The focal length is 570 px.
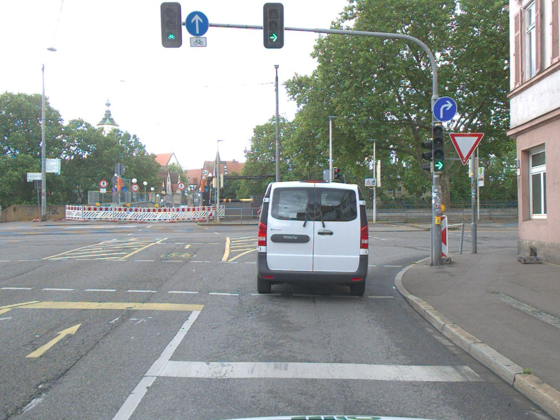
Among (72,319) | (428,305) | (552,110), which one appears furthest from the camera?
(552,110)

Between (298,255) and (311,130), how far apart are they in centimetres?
3691

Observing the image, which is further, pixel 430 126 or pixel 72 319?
pixel 430 126

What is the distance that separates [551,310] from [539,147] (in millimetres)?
7871

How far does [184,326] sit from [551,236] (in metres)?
10.1

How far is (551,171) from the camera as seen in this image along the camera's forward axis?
13.4 m

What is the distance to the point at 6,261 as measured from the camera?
14357 mm

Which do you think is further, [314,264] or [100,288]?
[100,288]

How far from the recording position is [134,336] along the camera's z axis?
6529 mm

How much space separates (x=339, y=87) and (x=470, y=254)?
1003 inches

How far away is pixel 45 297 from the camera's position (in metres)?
8.88

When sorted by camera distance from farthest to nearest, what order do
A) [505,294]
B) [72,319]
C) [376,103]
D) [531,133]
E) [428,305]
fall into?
[376,103]
[531,133]
[505,294]
[428,305]
[72,319]

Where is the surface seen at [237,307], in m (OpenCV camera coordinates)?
(-0.62, 1.37, 8.36)

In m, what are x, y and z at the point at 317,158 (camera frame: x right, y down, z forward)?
(2.95, -3.84, 43.97)

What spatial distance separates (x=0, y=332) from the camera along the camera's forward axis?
6664 mm

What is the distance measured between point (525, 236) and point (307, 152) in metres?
29.7

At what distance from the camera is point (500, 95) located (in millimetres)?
39565

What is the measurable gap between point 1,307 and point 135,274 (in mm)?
3756

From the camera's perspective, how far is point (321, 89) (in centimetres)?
3935

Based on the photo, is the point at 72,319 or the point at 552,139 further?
the point at 552,139

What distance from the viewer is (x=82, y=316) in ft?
24.9

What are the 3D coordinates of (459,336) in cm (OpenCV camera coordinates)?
(209, 140, 650)

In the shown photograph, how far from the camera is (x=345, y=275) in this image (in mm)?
8675
